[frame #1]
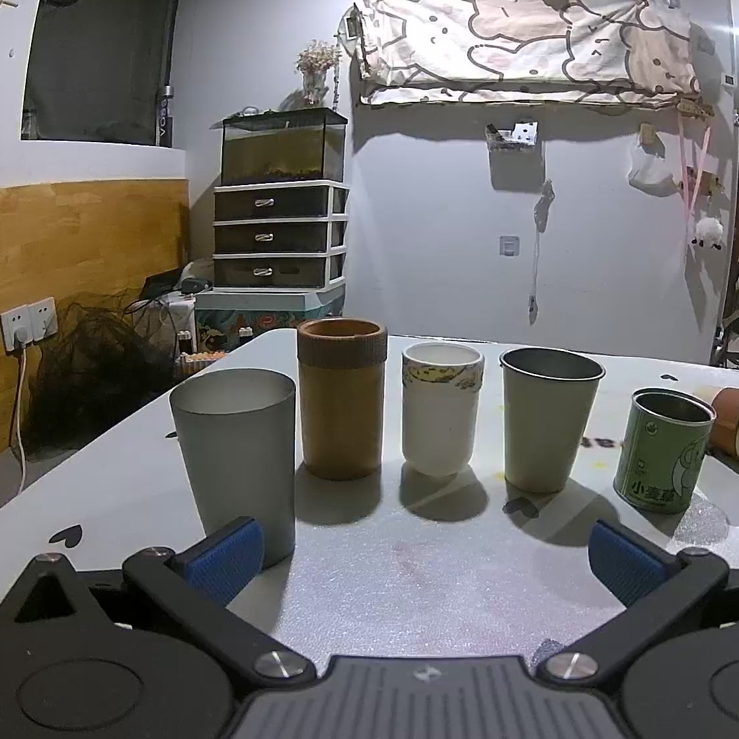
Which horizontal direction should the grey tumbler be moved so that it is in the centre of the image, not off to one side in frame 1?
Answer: right
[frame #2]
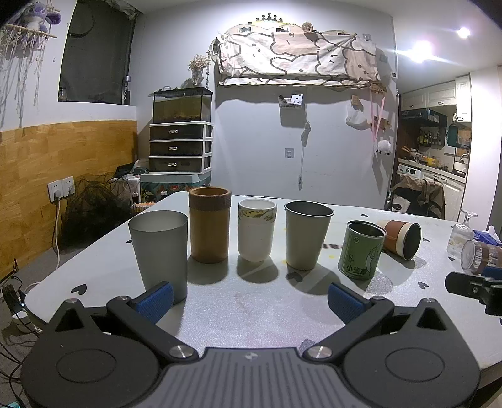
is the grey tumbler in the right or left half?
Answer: left
